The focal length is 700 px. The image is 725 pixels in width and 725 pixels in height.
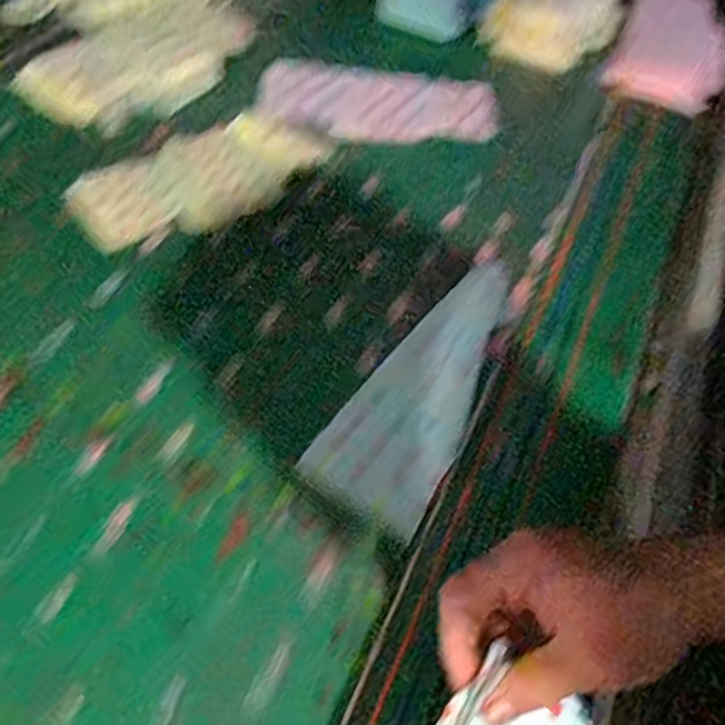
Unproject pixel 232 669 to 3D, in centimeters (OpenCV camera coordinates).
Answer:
(-8.6, 20.5, 46.8)

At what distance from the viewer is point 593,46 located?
1.109m

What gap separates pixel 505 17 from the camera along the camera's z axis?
1.143 meters

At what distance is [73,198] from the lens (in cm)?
74.4

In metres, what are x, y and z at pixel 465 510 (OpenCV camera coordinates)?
(0.080, 0.115, 0.546)

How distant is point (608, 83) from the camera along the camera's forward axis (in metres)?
1.116

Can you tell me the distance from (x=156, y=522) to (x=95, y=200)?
386 millimetres

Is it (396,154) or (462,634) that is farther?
(396,154)

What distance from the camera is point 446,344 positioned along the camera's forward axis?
2.161 feet

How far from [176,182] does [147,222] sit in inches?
2.24

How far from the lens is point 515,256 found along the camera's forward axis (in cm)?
74.6

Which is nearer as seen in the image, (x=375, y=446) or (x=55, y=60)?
(x=375, y=446)

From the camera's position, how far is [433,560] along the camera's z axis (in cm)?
51.8

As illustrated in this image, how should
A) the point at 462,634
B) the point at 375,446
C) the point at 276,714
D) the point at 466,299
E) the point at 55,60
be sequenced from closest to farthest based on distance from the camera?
the point at 462,634 → the point at 276,714 → the point at 375,446 → the point at 466,299 → the point at 55,60

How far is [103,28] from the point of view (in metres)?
0.892

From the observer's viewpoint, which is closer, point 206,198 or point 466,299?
point 466,299

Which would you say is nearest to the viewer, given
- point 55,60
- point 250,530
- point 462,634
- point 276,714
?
point 462,634

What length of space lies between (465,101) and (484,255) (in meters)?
0.265

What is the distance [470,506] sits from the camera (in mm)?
549

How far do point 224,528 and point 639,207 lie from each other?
0.571m

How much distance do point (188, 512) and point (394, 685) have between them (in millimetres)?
195

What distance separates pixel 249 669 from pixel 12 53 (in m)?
0.775

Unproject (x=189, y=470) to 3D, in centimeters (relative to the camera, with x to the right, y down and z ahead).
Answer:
(-13.5, 8.4, 54.8)
